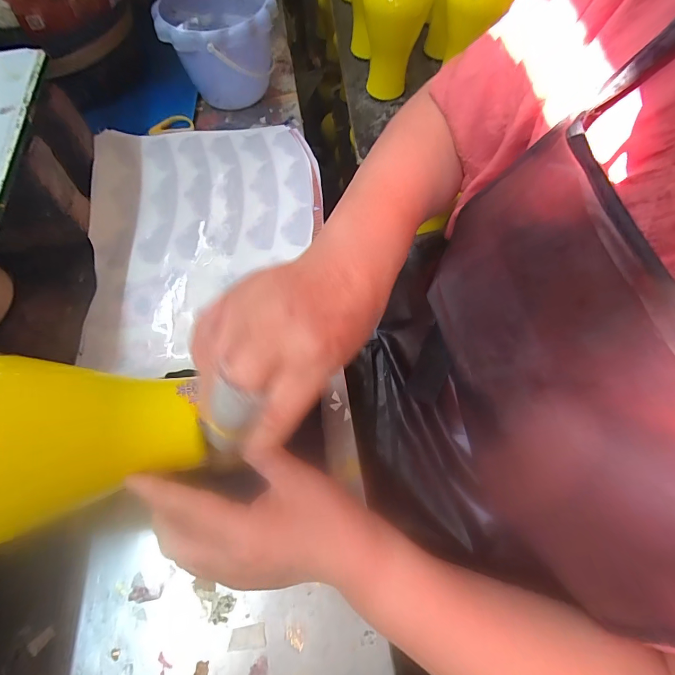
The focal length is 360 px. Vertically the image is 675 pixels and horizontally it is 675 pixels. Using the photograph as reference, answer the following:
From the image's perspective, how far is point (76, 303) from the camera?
0.414 metres

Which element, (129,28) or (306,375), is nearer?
(306,375)

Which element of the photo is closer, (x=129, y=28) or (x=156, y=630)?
(x=156, y=630)

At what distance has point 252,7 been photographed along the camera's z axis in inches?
20.08

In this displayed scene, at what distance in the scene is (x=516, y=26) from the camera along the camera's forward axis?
22.2 cm

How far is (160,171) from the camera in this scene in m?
0.489

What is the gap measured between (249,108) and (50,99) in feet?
0.878

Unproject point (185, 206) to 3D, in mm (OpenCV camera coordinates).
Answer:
(-198, -170, 458)

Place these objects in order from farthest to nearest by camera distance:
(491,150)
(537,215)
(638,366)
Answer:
(491,150)
(537,215)
(638,366)

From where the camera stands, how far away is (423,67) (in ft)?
2.453

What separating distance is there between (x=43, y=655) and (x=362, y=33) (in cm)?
101.6

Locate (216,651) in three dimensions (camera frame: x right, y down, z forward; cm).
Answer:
(-9.5, 24.4, 28.5)

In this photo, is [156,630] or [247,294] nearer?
[247,294]

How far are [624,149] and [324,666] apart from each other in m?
0.383

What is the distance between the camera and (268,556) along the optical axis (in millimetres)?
208

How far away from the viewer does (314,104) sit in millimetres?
1112

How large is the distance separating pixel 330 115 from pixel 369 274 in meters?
1.170

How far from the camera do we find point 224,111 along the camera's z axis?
541 mm

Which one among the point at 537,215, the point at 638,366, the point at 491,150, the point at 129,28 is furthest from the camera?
the point at 129,28

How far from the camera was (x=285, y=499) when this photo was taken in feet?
0.737

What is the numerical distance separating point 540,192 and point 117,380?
27.3cm

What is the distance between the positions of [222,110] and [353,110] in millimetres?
245

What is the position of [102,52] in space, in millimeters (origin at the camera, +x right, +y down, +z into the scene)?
(-326, -394, 481)
